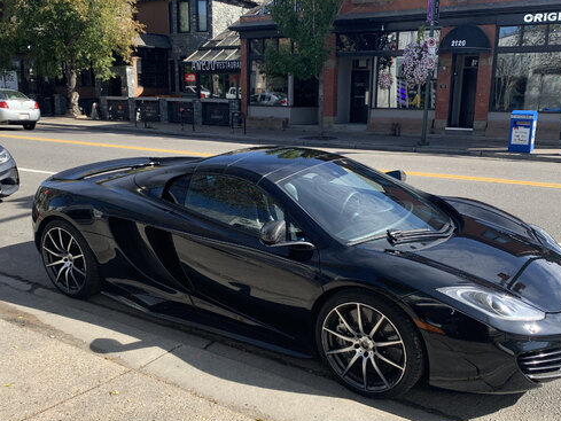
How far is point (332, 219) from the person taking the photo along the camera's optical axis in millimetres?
3593

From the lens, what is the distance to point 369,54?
21654 mm

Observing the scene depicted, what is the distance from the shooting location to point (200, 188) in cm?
406

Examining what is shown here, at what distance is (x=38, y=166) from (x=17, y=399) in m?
9.61

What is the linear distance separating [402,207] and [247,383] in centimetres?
178

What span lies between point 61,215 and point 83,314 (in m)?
0.92

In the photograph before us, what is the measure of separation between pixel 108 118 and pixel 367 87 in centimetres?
1506

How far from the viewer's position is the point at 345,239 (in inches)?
135

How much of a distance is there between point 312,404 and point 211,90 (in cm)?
3074

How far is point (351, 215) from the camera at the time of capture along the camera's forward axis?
373 cm

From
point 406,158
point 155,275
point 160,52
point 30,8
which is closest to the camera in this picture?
point 155,275

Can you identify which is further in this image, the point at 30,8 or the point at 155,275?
the point at 30,8

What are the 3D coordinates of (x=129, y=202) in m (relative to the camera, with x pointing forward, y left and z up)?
(4.30, 1.24, 0.07)

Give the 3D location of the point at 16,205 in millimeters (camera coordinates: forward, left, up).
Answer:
(8227, 4116, 74)

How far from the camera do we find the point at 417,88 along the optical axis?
822 inches

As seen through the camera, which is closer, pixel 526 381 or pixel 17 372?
pixel 526 381

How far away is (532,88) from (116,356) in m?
19.0

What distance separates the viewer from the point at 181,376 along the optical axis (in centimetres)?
345

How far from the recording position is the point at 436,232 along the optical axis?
12.4ft

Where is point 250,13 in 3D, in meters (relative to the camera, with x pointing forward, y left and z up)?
(25.24, 1.44, 9.58)

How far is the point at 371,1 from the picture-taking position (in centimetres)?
2148

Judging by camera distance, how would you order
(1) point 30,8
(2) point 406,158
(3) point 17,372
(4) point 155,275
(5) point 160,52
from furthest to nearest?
(5) point 160,52, (1) point 30,8, (2) point 406,158, (4) point 155,275, (3) point 17,372

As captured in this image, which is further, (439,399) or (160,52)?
(160,52)
